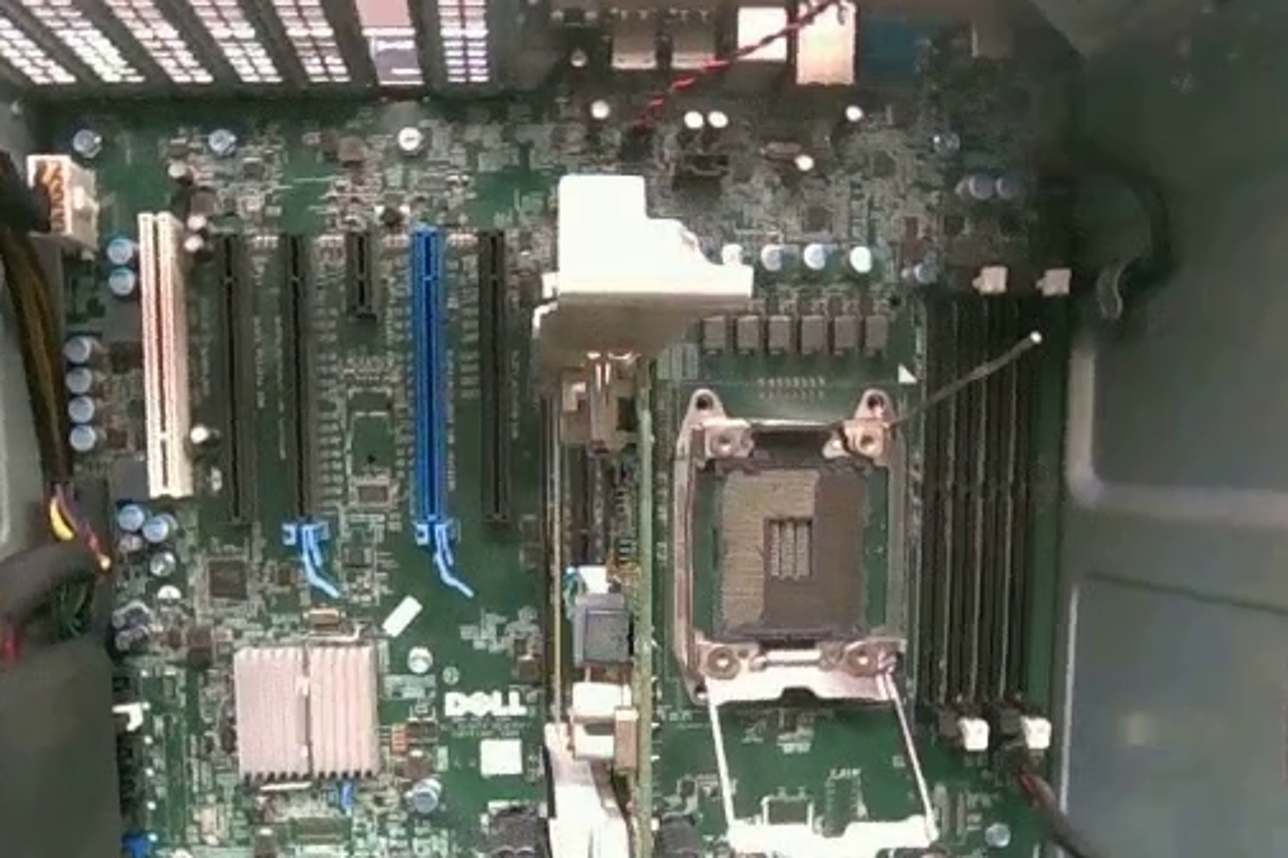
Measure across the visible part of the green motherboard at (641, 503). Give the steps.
Real size ≈ 30.3 cm
Edge pixels: (122, 525), (1055, 486)
Apparent size = √((1055 - 122)² + (525 - 486)²) = 934 px
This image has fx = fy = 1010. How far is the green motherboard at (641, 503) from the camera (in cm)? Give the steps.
Depth = focal length · real size / apparent size = 1010 · 30.3 / 934 = 32.8 cm
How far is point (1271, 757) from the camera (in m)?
0.243
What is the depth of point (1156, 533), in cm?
28.7
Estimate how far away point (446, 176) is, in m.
0.315
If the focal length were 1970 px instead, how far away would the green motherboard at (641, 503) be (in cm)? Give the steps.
Depth = focal length · real size / apparent size = 1970 · 30.3 / 934 = 63.9 cm
